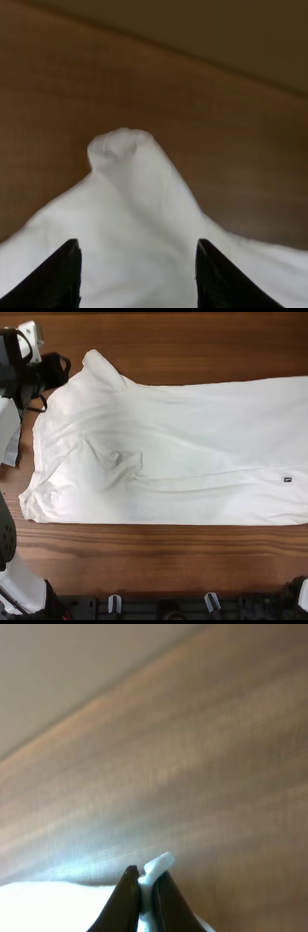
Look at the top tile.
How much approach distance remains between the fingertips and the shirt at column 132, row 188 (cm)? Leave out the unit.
15.4
